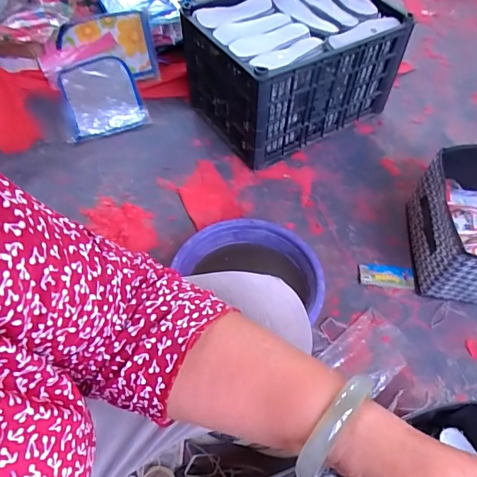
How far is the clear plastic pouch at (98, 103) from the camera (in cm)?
124.4
